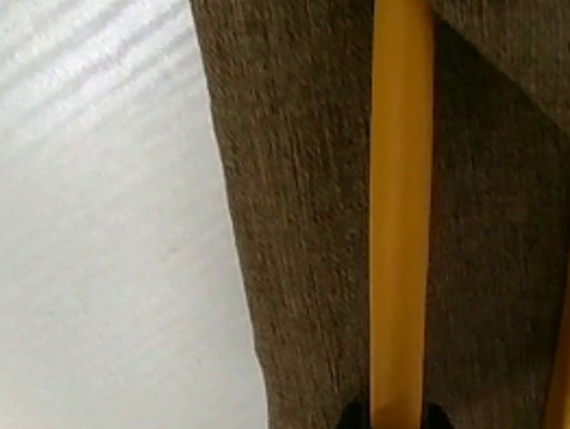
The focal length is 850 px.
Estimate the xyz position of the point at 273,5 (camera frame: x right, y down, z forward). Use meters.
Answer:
(-0.001, -0.027, 0.119)

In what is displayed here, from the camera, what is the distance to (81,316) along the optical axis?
17.1cm

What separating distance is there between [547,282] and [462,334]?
0.054ft

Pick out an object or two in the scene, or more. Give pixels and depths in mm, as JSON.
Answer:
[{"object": "fork", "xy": [401, 186], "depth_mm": 117}]

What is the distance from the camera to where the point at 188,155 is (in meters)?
0.16

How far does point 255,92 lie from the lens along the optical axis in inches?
4.85

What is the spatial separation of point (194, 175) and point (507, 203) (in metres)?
0.06

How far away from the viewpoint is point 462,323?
139 millimetres

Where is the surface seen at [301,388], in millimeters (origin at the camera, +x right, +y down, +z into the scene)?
(3, 30, 145)

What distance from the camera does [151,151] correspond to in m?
0.16

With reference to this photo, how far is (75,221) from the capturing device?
0.16m

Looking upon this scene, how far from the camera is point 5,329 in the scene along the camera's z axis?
0.17m

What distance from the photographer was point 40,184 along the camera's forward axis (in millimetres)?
160

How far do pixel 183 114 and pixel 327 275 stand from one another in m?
0.04
